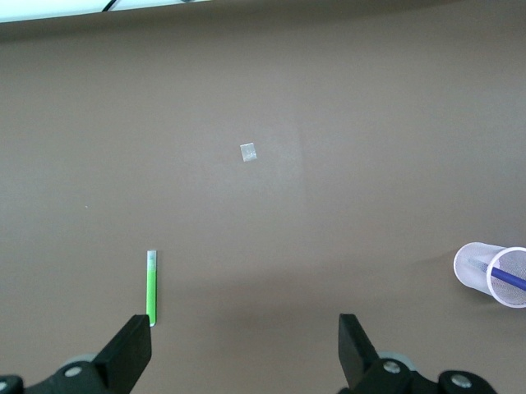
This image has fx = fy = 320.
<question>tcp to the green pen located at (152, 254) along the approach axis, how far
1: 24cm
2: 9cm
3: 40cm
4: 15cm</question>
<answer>3</answer>
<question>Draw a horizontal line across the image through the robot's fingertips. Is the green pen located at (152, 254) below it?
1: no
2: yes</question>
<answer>1</answer>
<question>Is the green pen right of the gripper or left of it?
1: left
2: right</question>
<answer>1</answer>
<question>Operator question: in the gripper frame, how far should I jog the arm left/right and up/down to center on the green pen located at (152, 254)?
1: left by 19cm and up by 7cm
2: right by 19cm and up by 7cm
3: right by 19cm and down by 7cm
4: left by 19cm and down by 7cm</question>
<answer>4</answer>
